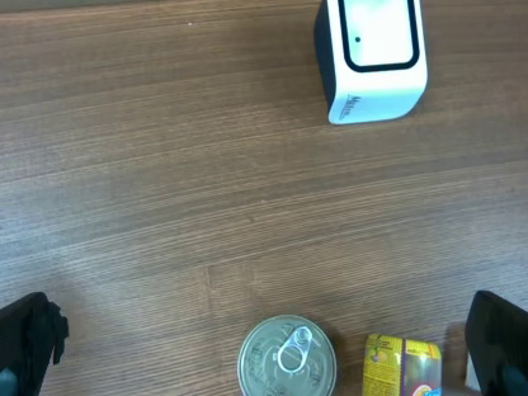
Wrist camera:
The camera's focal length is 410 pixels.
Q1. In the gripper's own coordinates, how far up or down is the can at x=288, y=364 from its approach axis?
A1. Down by 0.198 meters

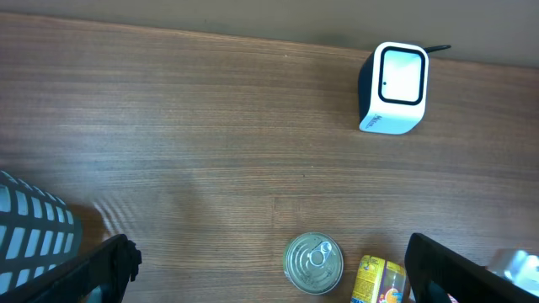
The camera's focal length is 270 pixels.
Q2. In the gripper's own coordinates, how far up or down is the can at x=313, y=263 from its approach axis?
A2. Down by 0.211 meters

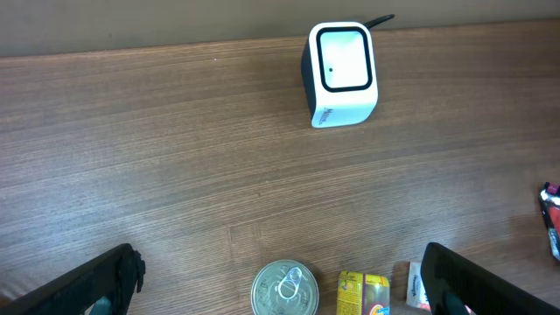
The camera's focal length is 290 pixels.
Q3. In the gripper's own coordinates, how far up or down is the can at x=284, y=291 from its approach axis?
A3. Down by 0.198 meters

